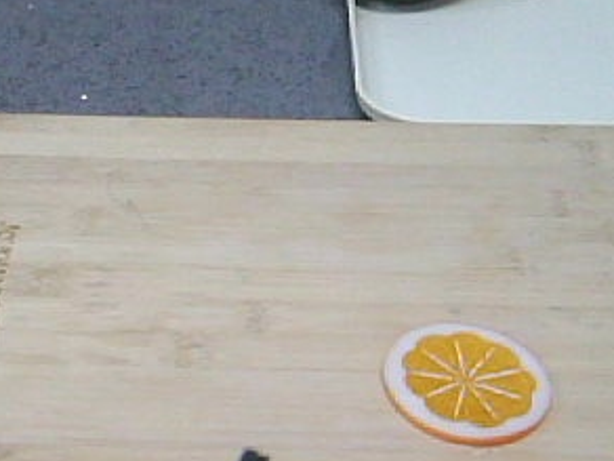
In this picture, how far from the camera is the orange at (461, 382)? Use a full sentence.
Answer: From where the picture was taken, the orange at (461, 382) is about 36.3 cm away.
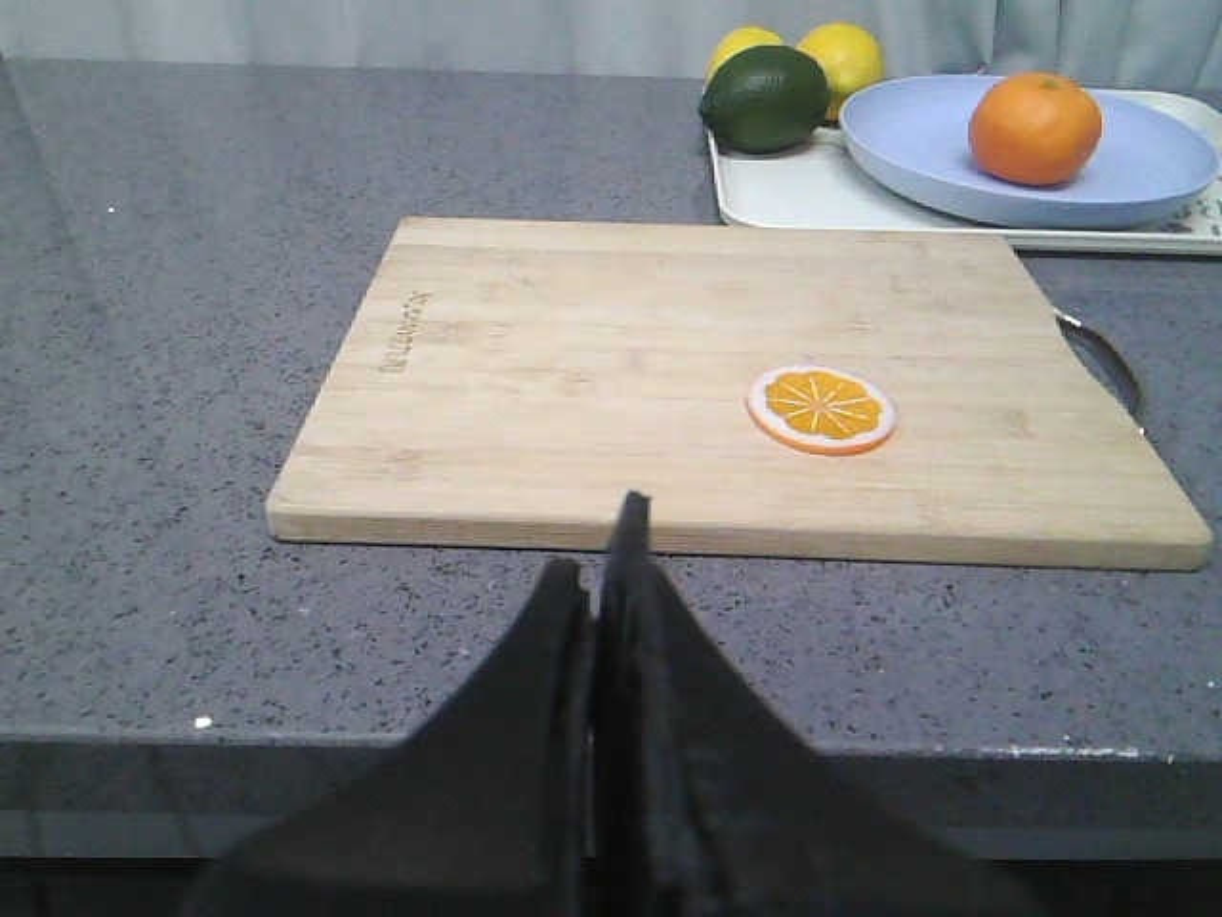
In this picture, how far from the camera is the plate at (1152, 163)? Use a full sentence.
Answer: From where the picture was taken, the plate at (1152, 163) is about 60.1 cm away.
